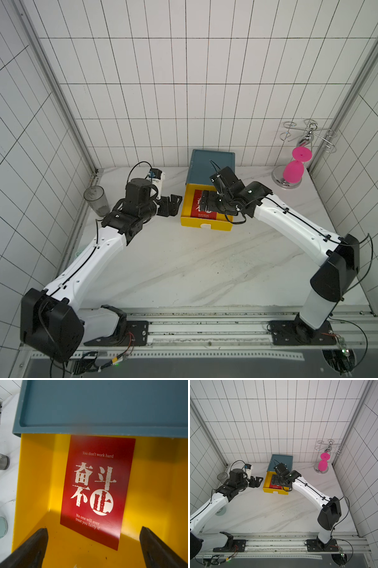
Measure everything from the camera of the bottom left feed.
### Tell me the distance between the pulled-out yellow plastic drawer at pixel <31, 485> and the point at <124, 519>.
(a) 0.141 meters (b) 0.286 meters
(a)

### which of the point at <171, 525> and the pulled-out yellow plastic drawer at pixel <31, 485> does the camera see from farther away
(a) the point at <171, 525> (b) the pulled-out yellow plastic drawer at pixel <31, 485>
(b)

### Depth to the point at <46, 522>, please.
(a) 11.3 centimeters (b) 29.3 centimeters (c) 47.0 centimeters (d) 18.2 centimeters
(d)

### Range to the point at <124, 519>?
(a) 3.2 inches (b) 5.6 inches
(b)

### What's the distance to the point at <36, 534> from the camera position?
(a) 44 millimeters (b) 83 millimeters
(b)

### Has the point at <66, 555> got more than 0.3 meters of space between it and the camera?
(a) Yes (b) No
(b)

